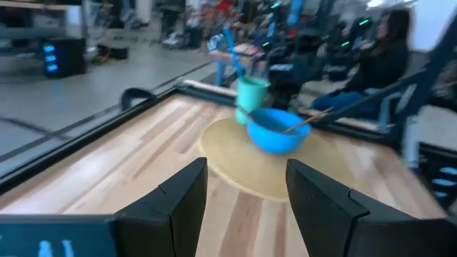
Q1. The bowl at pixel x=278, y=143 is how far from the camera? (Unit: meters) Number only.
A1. 0.55

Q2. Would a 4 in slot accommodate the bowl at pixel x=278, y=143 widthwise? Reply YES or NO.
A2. NO

